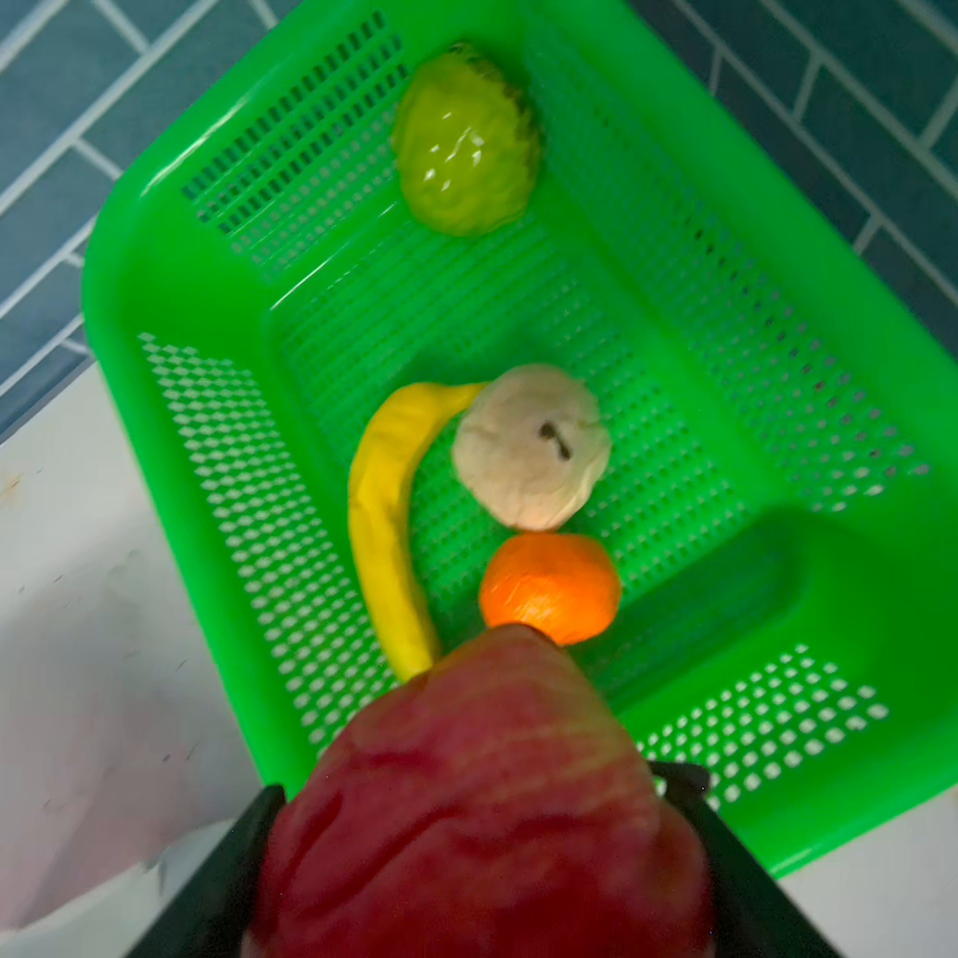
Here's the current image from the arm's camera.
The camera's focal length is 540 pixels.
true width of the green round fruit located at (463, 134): 6.9 centimeters.
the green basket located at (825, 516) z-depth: 23.6 centimeters.
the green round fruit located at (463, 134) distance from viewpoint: 25.2 centimeters.
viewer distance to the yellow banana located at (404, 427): 27.9 centimeters.
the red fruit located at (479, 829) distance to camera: 7.1 centimeters.
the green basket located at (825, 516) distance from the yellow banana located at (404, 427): 19.8 centimeters.
